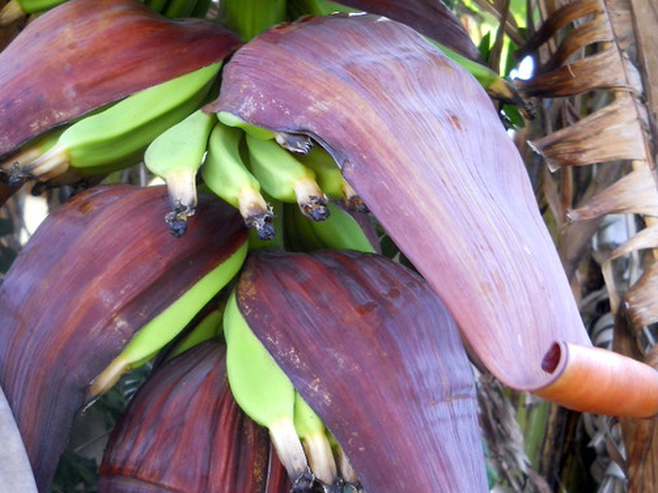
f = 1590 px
Let me know whether the banana bunch seen at <113, 132> is farther from the camera than 75 inches. Answer: No
Let me know whether the green banana seen at <264, 392> is farther from the camera than 16 inches. Answer: Yes
Let me know whether the surface at <80, 131> is farther from the camera than 60 inches. Answer: No
Let me know whether the surface at <258, 9> is farther from the camera than 21 inches. Answer: Yes
Let me know whether the surface at <601, 394> is farther from the camera than 10 inches. Answer: Yes
Let me know whether the surface at <616, 26> is farther from the camera than 23 inches. Answer: Yes
how far is the banana bunch seen at <113, 132> from the green banana seen at <264, 392> in real life
Use inches. Number only. Answer: 5.9
